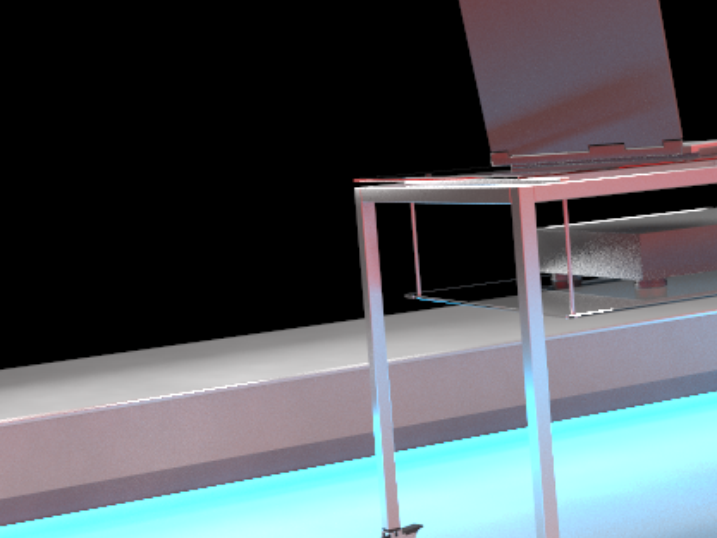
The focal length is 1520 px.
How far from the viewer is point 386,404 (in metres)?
2.67

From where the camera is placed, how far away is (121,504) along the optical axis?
340 cm

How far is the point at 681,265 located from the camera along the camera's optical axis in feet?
8.11

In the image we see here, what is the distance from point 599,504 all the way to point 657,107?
39.5 inches

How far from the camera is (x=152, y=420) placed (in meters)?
3.22

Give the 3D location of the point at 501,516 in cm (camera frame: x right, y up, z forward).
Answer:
(28, -48, 300)

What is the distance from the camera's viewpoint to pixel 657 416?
383cm

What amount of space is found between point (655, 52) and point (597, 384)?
1544 millimetres

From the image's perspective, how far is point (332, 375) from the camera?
339 centimetres

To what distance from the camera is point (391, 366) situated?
3.45 meters

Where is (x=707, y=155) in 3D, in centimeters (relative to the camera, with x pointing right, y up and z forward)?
(56, 18, 240)

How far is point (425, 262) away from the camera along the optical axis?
173 inches

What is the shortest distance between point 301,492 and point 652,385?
3.70 feet

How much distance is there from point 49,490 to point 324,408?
0.61m

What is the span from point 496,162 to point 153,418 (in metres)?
1.09

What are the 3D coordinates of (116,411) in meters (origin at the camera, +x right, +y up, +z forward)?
(-0.50, -0.29, 3.19)

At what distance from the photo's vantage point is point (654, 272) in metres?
2.45

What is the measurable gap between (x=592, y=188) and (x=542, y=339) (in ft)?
0.77
